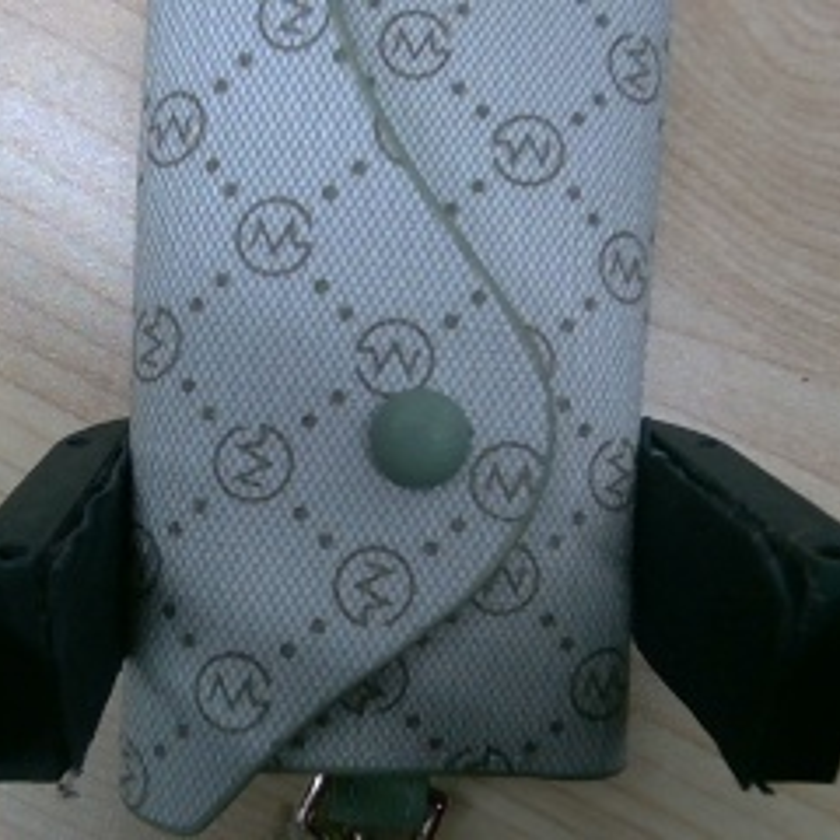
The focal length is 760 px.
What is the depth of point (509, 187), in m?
0.07
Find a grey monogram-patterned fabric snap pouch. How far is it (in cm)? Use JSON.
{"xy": [390, 404], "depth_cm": 7.3}
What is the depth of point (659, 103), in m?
0.08
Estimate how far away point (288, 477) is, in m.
0.07
